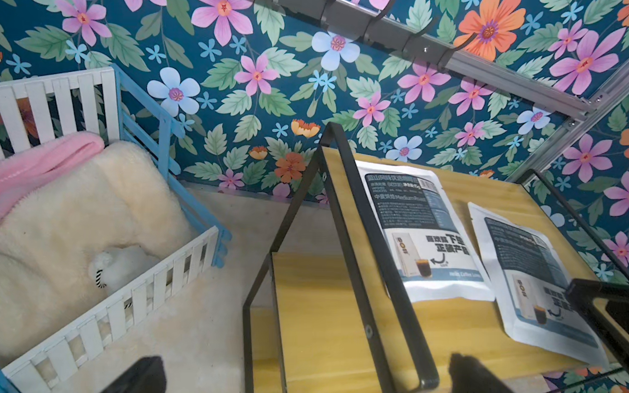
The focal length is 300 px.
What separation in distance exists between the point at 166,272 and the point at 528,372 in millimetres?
418

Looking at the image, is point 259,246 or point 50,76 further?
point 259,246

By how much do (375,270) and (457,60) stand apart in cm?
48.6

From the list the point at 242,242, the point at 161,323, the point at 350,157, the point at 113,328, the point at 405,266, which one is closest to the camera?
the point at 405,266

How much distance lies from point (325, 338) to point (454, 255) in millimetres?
186

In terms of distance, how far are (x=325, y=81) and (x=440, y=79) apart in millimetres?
233

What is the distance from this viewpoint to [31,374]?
0.316 m

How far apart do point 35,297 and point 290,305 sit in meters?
0.292

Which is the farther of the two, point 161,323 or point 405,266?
point 161,323

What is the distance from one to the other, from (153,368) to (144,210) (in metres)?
0.446

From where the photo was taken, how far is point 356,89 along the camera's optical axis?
594 mm

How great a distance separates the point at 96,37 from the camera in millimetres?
465

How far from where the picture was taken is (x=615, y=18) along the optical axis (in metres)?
0.566

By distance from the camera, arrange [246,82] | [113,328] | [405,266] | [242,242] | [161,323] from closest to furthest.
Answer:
[405,266] → [113,328] → [161,323] → [246,82] → [242,242]

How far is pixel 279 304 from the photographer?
35.8 centimetres

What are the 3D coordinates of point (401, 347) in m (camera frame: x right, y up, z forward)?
(0.051, -0.084, 0.180)

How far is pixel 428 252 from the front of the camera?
22.9 centimetres

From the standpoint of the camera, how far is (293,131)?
633mm

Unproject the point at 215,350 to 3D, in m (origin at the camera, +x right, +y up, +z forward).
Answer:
(-0.152, -0.221, 0.464)

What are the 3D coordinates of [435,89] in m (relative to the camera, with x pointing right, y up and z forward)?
(0.245, 0.202, 0.622)

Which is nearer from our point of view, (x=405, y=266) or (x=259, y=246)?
(x=405, y=266)

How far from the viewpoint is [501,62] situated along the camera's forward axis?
0.598 meters

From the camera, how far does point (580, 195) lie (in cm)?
70.3
